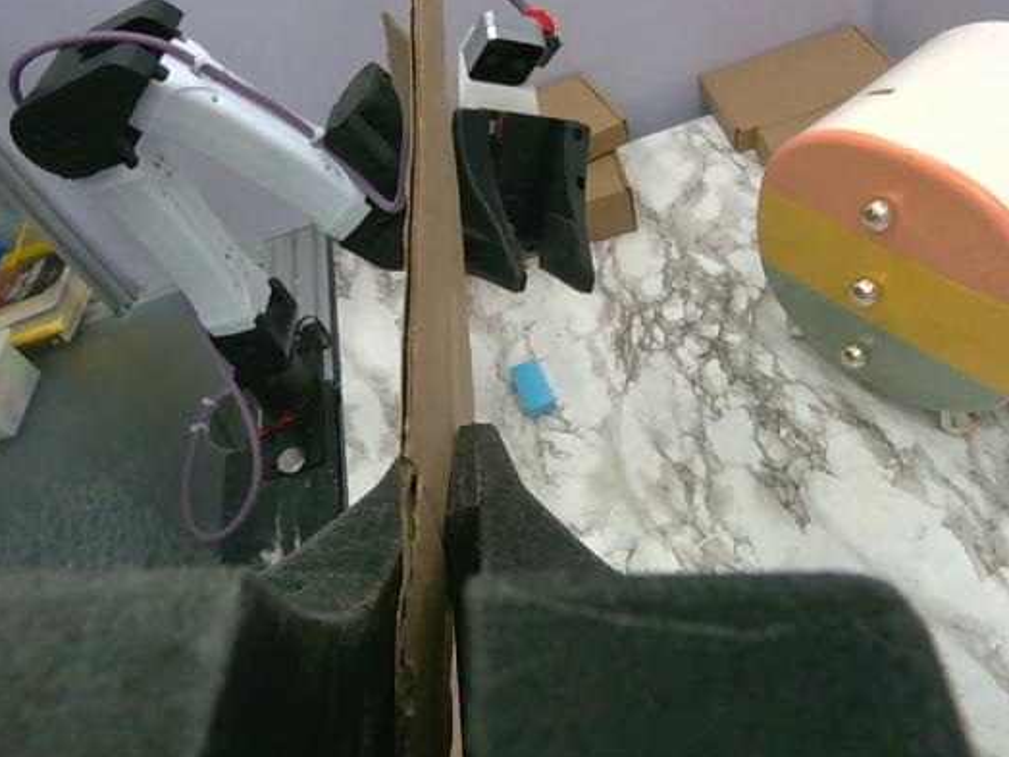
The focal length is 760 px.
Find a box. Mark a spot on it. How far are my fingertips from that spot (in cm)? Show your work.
Where the fingertips would meet: pixel (455, 430), depth: about 14.9 cm
Box: pixel (805, 78), depth: about 90.1 cm
Ahead = object depth - fingertip depth = 90.1 - 14.9 = 75.2 cm
Right of the fingertips: about 38.4 cm
Down from the fingertips: about -32.8 cm
Straight-line distance = sqrt(ahead^2 + right^2 + down^2) = sqrt(75.2^2 + 38.4^2 + (-32.8)^2) = 90.6 cm
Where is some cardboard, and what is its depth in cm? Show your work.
Location: (609, 197)
Edges: (600, 158), (613, 236)
Apparent span = sqrt((613 - 600)^2 + (236 - 158)^2) = 79 px
True span: about 8.8 cm
Depth = focal length * true span / apparent span = 760 * 8.8 / 79 = 84.7 cm
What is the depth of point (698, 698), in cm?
3.1
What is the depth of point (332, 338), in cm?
88.2
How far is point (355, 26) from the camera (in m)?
0.845
